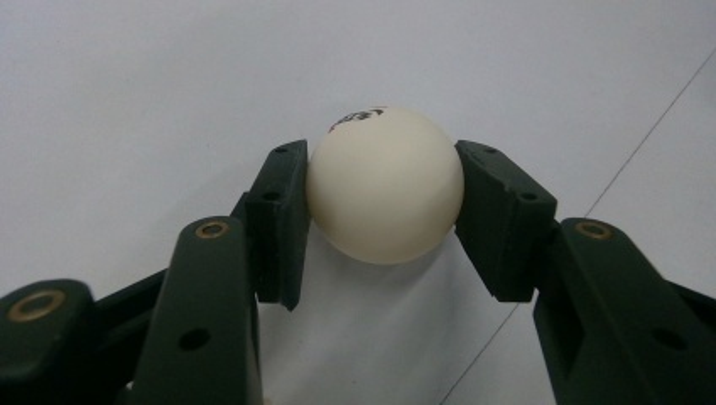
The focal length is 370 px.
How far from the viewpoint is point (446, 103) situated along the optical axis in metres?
0.126

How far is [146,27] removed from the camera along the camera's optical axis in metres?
0.123

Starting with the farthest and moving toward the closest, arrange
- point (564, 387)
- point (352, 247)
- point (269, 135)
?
point (269, 135)
point (352, 247)
point (564, 387)

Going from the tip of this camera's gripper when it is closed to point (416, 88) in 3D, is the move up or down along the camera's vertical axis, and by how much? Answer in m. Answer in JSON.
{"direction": "up", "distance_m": 0.035}

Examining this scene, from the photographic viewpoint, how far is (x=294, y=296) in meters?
0.085

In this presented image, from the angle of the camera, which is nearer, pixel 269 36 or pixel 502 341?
pixel 502 341

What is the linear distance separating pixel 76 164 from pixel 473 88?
0.424 feet

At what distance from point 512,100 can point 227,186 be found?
0.101m

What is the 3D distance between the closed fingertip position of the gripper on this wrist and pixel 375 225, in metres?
0.025

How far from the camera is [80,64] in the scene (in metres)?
0.117

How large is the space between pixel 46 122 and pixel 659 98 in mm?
210

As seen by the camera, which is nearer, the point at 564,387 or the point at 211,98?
the point at 564,387

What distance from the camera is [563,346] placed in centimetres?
7.2

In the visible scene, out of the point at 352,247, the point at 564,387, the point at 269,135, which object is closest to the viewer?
the point at 564,387

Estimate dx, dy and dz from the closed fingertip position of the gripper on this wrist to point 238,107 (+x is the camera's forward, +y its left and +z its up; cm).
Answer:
(1.0, 4.3, 2.6)

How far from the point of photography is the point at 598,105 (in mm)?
133

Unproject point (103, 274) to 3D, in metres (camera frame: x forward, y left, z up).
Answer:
(0.100, 0.070, -0.020)

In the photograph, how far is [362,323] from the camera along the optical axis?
0.103 m

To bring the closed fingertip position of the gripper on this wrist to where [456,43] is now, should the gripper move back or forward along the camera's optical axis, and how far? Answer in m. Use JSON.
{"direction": "forward", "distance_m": 0.026}

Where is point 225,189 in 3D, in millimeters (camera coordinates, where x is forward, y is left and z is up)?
(110, 40, 4)

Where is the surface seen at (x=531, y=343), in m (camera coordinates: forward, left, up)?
(0.106, -0.051, -0.041)

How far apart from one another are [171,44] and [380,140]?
8.5cm

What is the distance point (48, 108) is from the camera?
11.2 cm

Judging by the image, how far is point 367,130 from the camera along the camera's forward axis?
9.0cm

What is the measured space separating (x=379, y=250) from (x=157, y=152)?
75 millimetres

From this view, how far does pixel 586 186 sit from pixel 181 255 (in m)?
0.124

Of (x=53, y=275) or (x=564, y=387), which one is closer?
(x=564, y=387)
